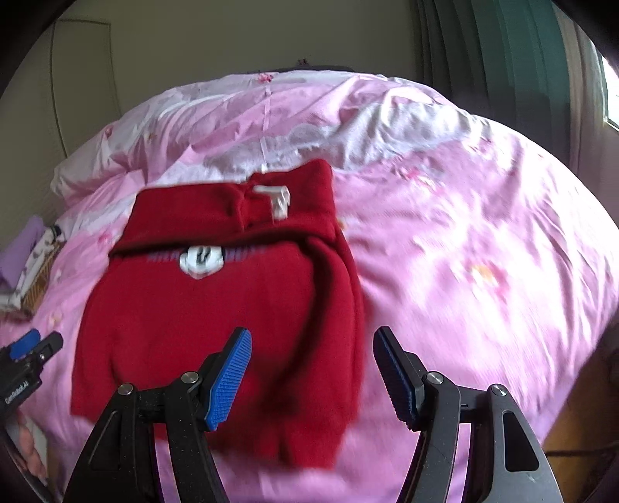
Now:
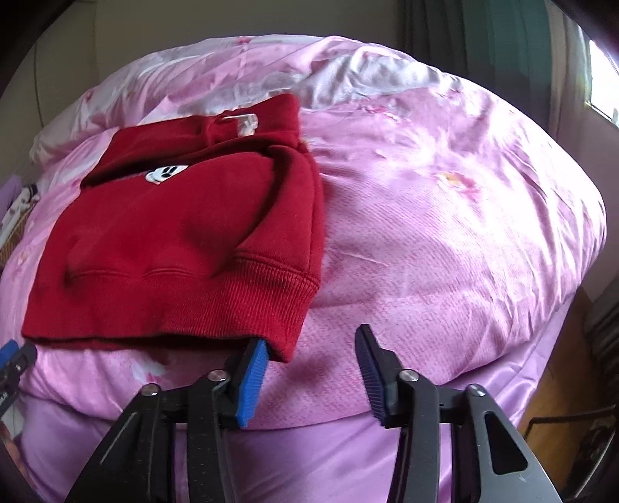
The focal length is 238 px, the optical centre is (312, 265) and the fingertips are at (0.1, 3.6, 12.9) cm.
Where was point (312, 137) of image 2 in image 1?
[348, 216]
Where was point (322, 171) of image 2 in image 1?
[361, 276]
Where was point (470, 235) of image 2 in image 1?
[495, 348]
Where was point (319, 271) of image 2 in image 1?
[359, 401]
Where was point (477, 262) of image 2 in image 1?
[496, 374]
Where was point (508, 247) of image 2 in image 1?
[529, 345]
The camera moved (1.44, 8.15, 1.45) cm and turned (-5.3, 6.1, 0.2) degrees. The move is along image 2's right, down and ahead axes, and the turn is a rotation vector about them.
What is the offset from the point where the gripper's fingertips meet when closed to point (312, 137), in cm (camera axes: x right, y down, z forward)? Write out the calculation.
Same point in image 1: (348, 216)
Lens distortion: too large to triangulate
Estimated depth ≈ 28.7 cm
Right of the camera ≈ 0.0 cm
Down from the camera ≈ -17.3 cm
Offset = (right, down, depth) − fingertips = (0.0, -17.3, 28.7) − (0.1, 3.6, 12.9) = (-0.1, -20.9, 15.8) cm
Would the fingertips close on that exact spot? no
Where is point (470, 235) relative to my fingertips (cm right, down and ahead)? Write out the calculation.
Same point in image 1: (495, 348)
Lens distortion: too large to triangulate
Estimated depth ≈ 16.2 cm
Right of the camera ≈ 12.9 cm
Down from the camera ≈ -2.5 cm
Offset = (right, down, depth) − fingertips = (12.9, -2.5, 16.2) − (0.1, 3.6, 12.9) = (12.8, -6.1, 3.3) cm
Would the fingertips close on that exact spot? no
